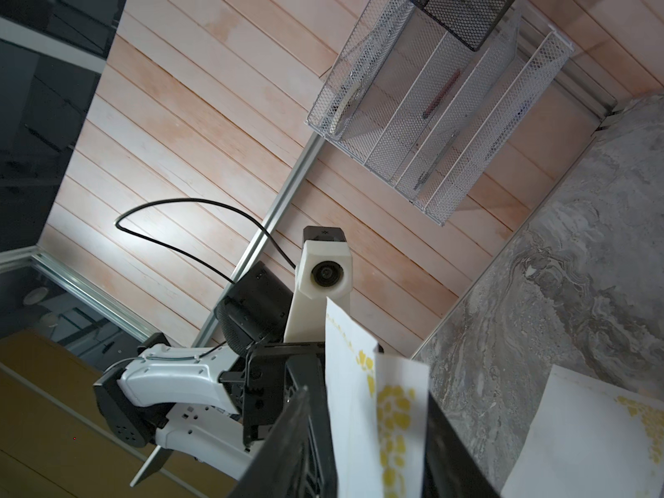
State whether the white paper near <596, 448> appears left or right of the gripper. Right.
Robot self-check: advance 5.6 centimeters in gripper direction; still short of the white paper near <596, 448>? Yes.
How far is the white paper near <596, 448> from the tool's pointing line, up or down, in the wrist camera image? 15.2 centimeters down.
